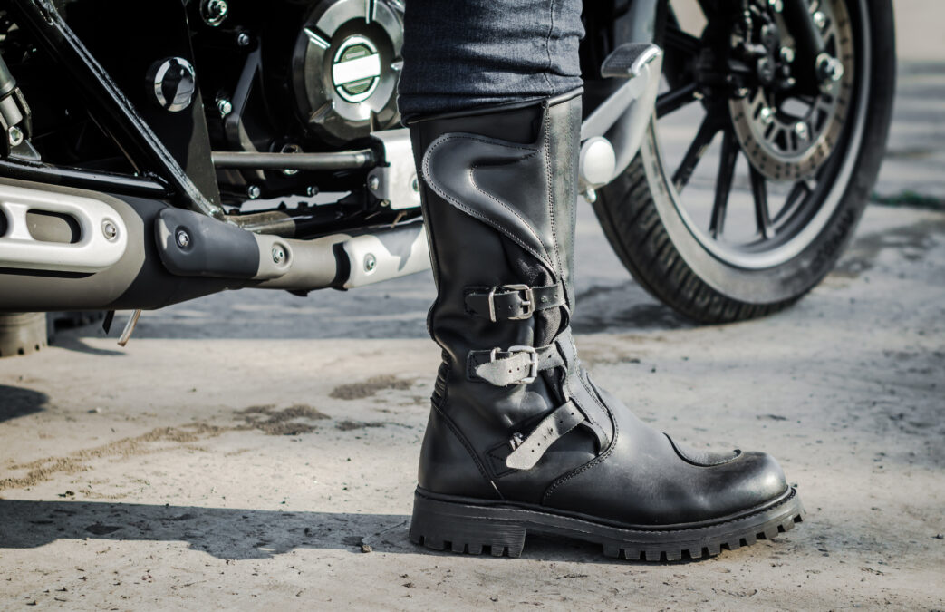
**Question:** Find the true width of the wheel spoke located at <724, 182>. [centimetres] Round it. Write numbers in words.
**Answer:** two centimetres

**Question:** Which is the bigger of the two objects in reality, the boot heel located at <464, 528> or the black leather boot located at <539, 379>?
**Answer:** the black leather boot

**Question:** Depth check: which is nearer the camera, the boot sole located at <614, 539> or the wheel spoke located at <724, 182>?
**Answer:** the boot sole

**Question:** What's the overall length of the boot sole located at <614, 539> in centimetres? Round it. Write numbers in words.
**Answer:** thirty centimetres

